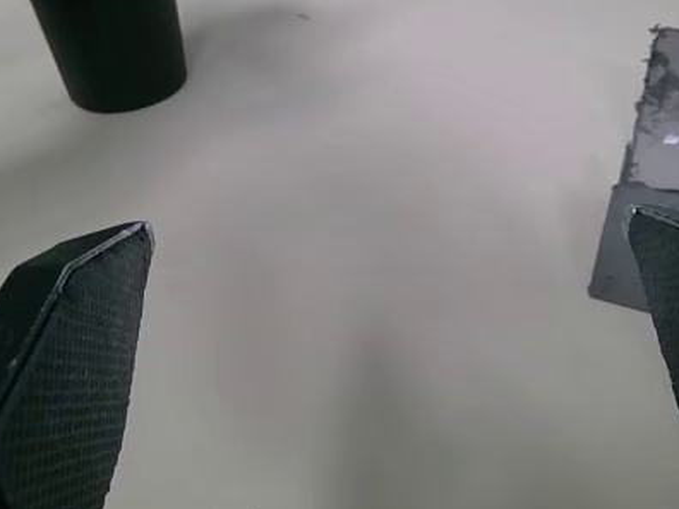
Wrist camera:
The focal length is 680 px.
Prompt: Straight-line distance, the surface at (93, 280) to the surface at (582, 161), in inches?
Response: Somewhere around 8.5 inches.

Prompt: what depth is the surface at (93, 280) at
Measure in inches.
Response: Depth: 3.1 inches.

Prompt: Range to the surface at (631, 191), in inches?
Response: It's roughly 7.7 inches from the lens.

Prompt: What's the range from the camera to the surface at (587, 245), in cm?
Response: Looks like 22.0 centimetres.

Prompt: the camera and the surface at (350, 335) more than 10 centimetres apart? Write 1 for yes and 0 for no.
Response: 1

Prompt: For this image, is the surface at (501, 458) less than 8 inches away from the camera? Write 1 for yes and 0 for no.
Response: 1

